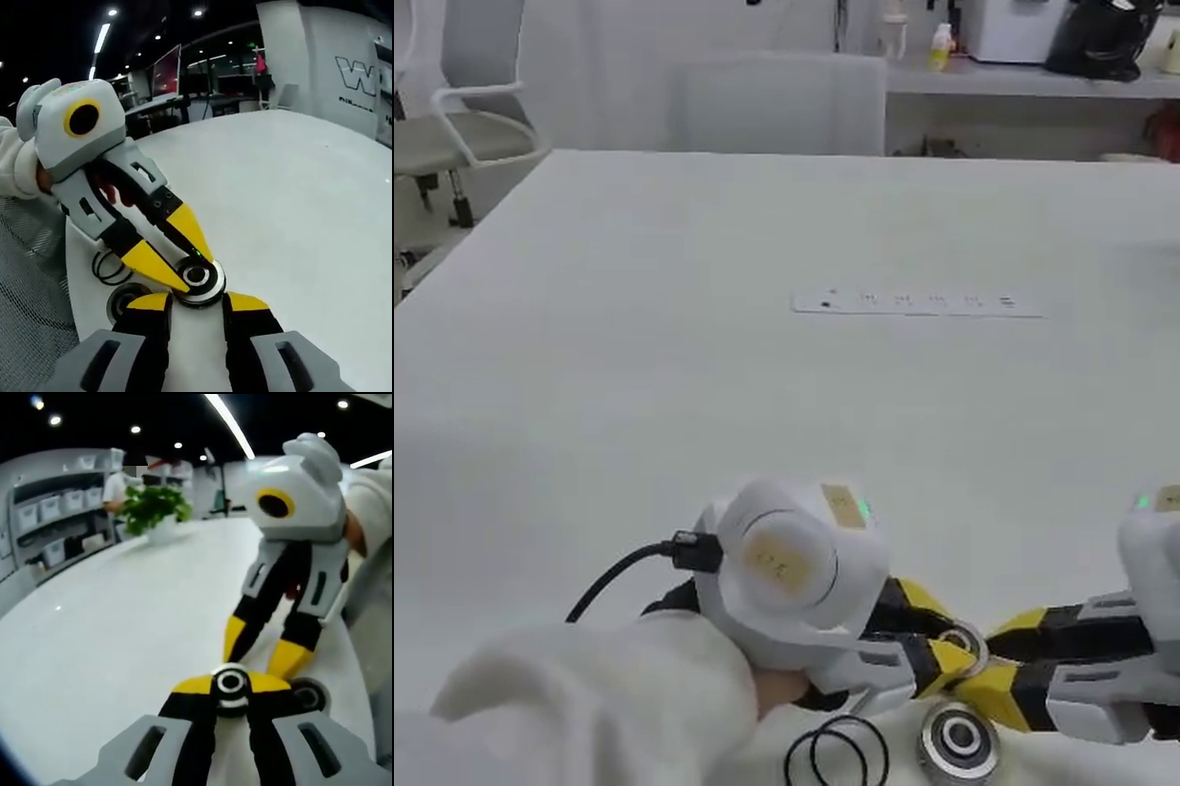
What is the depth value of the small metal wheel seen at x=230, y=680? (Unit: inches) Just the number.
4.7
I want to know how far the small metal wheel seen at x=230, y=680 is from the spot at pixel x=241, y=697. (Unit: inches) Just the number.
0.7
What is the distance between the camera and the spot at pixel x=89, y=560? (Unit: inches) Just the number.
33.4
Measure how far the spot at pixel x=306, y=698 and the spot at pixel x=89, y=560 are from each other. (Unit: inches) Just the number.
41.6
